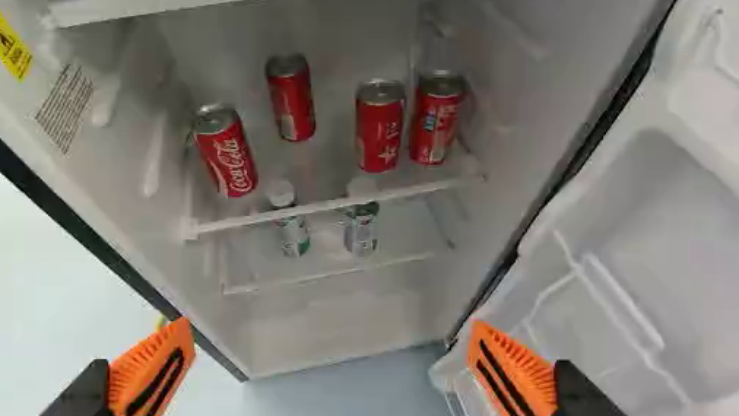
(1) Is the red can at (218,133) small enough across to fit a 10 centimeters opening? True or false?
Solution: true
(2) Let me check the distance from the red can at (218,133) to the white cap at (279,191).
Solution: about 14.0 centimeters
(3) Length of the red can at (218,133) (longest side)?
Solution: about 10.8 centimeters
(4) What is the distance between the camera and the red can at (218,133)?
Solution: about 37.8 centimeters
